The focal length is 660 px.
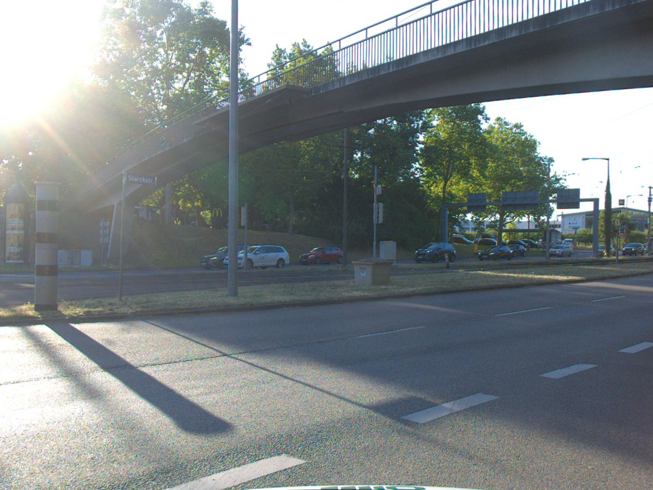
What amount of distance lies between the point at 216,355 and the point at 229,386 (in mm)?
1924

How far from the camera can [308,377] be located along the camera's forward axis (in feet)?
25.0

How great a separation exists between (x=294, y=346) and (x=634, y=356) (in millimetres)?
5107

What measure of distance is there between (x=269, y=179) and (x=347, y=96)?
38.9 meters

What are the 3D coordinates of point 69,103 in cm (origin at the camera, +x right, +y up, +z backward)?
(-2171, 1142, -5616)

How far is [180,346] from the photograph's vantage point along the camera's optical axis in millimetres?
9733

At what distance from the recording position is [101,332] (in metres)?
11.0

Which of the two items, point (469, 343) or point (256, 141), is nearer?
point (469, 343)

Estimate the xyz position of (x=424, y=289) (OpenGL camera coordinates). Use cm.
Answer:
(302, -130, -2031)

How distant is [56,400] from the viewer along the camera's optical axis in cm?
645

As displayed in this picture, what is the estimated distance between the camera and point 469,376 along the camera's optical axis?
7.89 meters

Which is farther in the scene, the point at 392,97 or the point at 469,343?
the point at 392,97

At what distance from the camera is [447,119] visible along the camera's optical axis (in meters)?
78.0

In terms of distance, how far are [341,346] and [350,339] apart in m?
0.88

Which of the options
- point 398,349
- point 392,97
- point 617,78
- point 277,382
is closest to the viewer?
point 277,382

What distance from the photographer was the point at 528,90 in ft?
54.8

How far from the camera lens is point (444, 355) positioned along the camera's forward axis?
941 cm

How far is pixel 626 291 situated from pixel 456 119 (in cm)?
5661

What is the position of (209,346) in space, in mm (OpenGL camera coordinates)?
(-1738, -1432, -9825)

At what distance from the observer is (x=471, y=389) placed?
7208 mm

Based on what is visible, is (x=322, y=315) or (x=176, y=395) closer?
(x=176, y=395)

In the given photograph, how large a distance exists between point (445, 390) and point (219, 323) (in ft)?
20.4

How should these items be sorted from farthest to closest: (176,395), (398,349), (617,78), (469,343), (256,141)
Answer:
1. (256,141)
2. (617,78)
3. (469,343)
4. (398,349)
5. (176,395)
